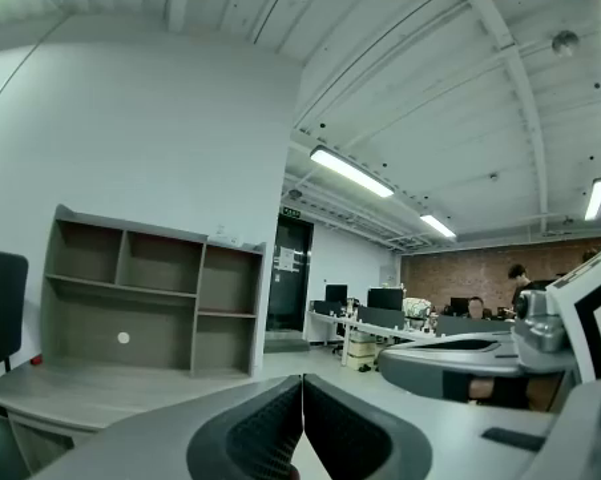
What is the true 3D distance from the spot at column 283, row 222 to the spot at column 443, row 205? Use m.
Answer:
About 3.05 metres.
delta depth the spot at column 443, row 205 vs the spot at column 144, row 285? Use m.
Answer:
About 2.54 metres.
How far back is the spot at column 283, row 222 relative to the spot at column 471, row 176, as seen by the camera? Use m.
Answer:
About 1.84 metres.
